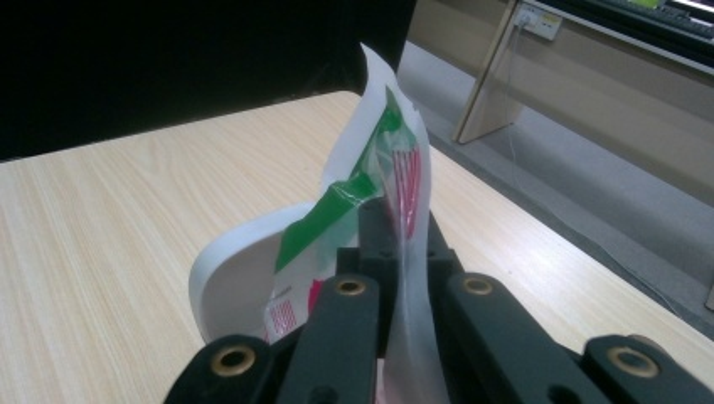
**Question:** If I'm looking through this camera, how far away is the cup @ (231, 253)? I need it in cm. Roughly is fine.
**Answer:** 13 centimetres

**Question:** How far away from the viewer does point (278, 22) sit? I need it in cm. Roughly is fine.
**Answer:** 83 centimetres

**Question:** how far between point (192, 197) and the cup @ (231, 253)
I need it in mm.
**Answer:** 286 millimetres

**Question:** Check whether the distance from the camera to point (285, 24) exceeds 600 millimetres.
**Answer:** Yes

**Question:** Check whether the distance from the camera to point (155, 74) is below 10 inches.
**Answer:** No

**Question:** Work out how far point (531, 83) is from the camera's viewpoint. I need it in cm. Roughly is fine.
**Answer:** 154 centimetres

